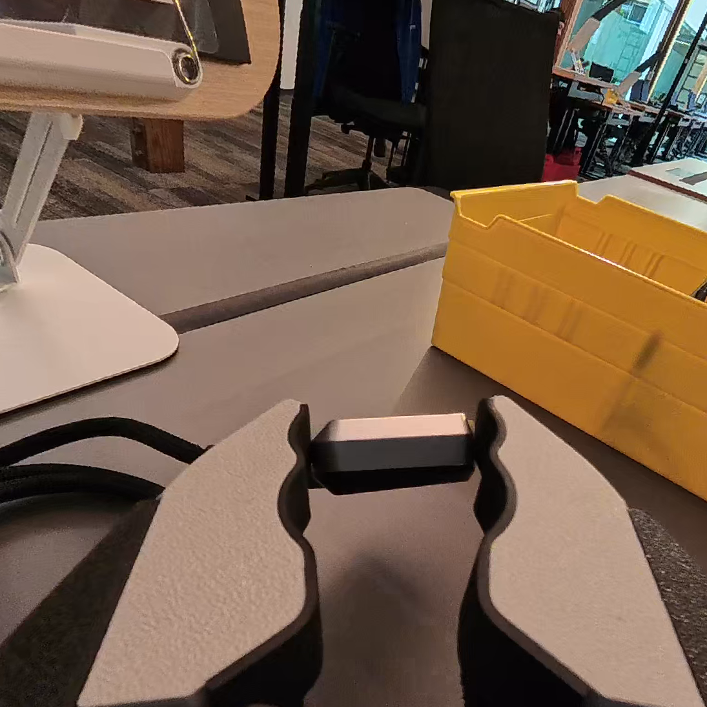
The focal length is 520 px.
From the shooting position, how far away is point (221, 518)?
8.7 cm

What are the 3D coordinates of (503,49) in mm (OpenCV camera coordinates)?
(377, -707, 1381)

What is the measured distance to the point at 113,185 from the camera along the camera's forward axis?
2695 mm

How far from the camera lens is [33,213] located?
0.296m

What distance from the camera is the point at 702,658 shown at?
5.7 cm

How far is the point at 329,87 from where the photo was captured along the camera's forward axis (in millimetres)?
2836

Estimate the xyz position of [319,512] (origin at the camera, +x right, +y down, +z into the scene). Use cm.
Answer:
(-1.4, 7.3, 22.2)

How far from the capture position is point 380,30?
2.973 m

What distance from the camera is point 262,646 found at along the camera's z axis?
0.206 ft

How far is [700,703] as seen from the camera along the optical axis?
5.2cm

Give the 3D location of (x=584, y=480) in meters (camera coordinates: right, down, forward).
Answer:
(0.044, 0.025, 0.092)

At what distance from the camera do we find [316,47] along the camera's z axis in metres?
2.433
